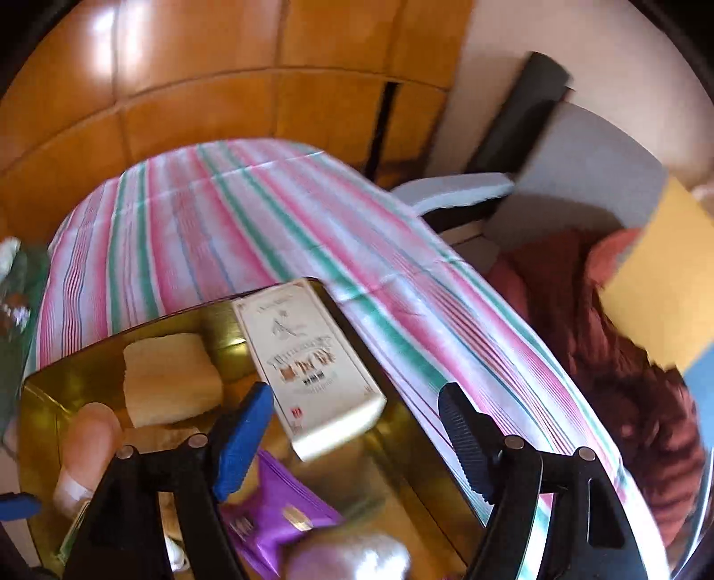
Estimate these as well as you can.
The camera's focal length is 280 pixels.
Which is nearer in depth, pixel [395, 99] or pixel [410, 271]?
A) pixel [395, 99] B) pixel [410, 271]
B
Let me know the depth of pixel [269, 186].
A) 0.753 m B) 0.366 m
B
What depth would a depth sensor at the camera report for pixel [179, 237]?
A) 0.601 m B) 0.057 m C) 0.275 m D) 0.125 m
C
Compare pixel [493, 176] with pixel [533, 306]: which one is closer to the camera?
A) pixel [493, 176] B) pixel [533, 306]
B
